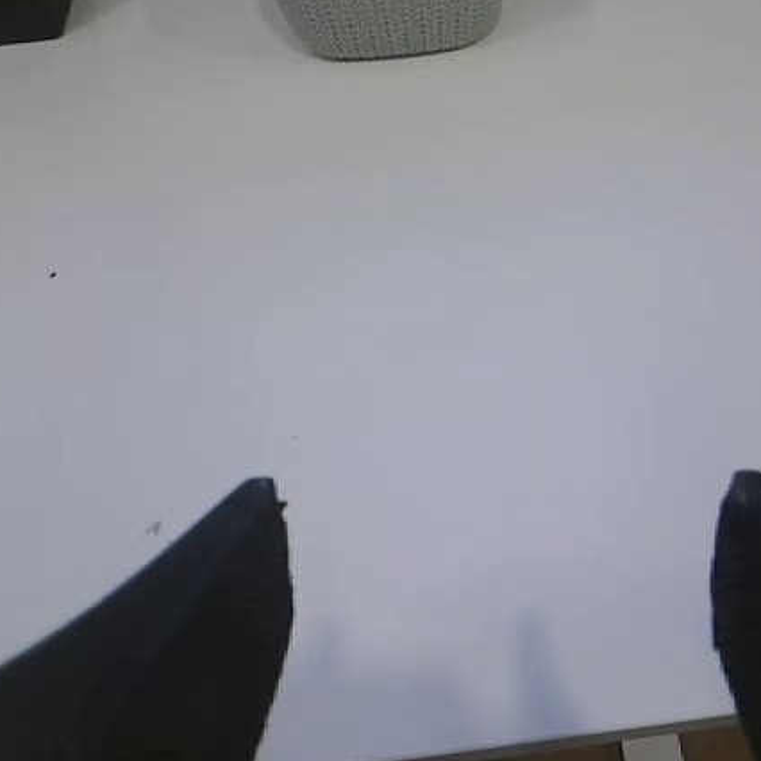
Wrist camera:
[request] left or right of the jaws: the pen holder at x=413, y=0
[reply] left
[request] Tell me how far into the scene the pen holder at x=413, y=0 sits, measured from the camera.
[reply] approx. 49.9 cm
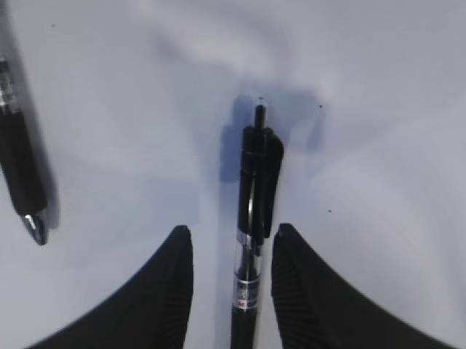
[request] left or right of the jaws: the pen at x=263, y=148
[reply] right
[request] Tell me how far into the scene the pen at x=263, y=148 sits, measured from the camera.
[reply] approx. 13.1 cm
